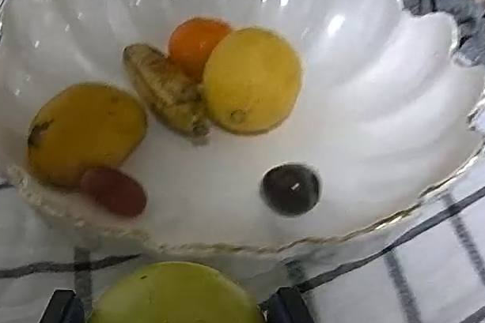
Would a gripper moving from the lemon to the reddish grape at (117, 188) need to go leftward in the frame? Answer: Yes.
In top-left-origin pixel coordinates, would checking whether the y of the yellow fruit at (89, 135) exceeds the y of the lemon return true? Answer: Yes.
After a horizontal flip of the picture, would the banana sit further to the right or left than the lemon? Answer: Right.
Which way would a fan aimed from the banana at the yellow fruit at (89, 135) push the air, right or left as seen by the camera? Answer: Left.
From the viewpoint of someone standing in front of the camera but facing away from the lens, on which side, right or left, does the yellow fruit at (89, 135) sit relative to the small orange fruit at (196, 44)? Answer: Left.
